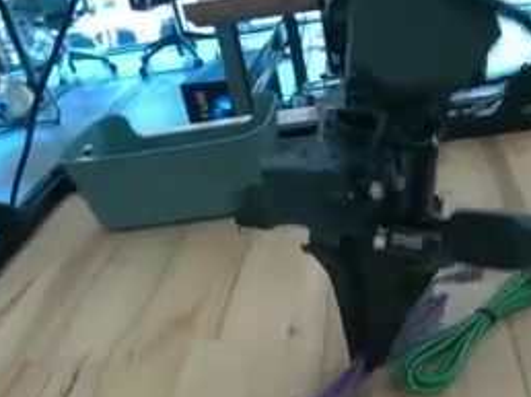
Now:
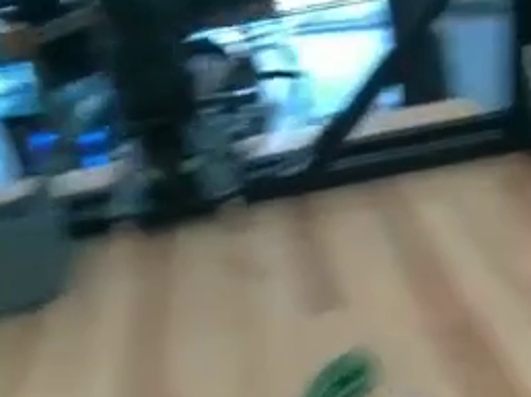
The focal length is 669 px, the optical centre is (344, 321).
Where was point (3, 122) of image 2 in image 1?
[185, 90]
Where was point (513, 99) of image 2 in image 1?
out of view
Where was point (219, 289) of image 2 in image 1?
hidden
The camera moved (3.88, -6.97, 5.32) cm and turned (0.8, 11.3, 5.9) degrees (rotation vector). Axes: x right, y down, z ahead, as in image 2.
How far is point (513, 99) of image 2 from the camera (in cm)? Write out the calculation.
In image 1: out of view, so can't triangulate
Depth ~ 68.0 cm
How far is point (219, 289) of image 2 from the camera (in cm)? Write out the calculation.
In image 1: hidden, so can't triangulate
Depth ~ 56.3 cm
